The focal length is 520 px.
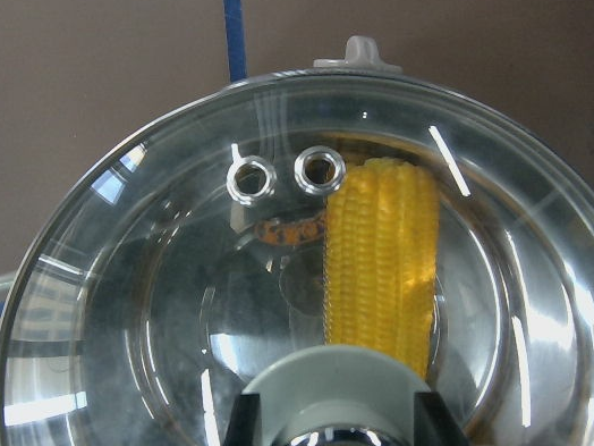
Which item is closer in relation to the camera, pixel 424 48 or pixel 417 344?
pixel 417 344

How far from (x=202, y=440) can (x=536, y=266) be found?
17.9 cm

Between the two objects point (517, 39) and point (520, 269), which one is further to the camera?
point (517, 39)

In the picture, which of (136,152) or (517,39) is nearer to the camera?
(136,152)

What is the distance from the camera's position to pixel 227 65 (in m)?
0.312

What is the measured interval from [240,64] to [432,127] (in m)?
0.151

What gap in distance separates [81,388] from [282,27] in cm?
22.0

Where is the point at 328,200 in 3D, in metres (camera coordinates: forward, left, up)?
(0.240, -0.014, 0.010)

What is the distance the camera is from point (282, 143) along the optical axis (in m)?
0.217

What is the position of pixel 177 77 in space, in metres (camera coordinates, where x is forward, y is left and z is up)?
(0.315, 0.072, 0.087)

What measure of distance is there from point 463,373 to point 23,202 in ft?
0.912

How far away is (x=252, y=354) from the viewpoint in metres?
0.278

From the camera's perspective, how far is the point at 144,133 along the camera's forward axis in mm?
185

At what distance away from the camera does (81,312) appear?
206mm

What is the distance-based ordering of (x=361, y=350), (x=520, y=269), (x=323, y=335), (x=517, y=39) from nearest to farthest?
1. (x=361, y=350)
2. (x=520, y=269)
3. (x=323, y=335)
4. (x=517, y=39)

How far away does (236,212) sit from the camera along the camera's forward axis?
9.69 inches

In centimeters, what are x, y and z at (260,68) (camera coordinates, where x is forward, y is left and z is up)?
(31.2, 2.2, 9.2)

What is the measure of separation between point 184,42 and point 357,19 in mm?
103

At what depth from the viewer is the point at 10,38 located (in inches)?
12.44

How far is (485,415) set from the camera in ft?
0.824

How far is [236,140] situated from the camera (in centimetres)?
20.9

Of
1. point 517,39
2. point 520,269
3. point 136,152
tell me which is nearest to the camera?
point 136,152

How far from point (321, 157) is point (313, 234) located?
52 mm
